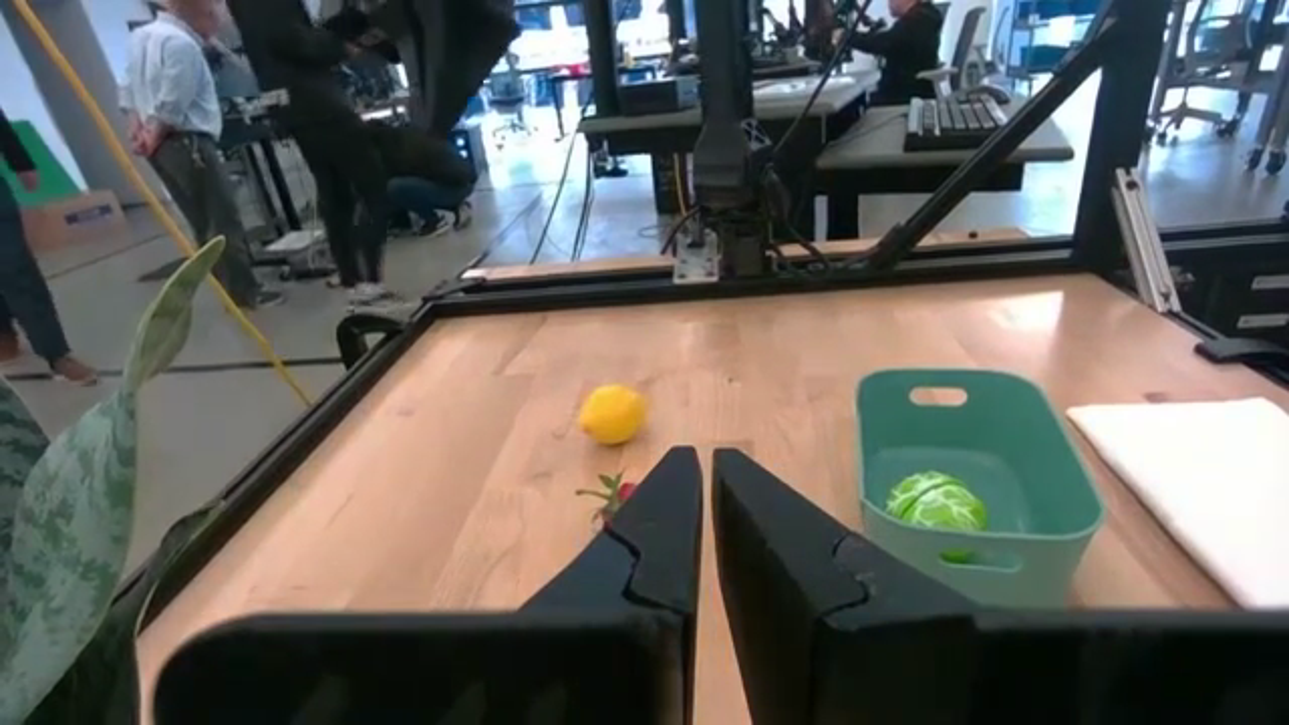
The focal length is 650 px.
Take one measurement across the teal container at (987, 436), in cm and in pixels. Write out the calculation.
True size ~ 12.7 cm
Opposite edges: (861, 488), (1094, 488)
Apparent size = 1094 - 861 = 233 px
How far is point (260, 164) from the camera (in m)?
3.699
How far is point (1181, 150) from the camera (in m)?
3.830
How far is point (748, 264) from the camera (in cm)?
71.2
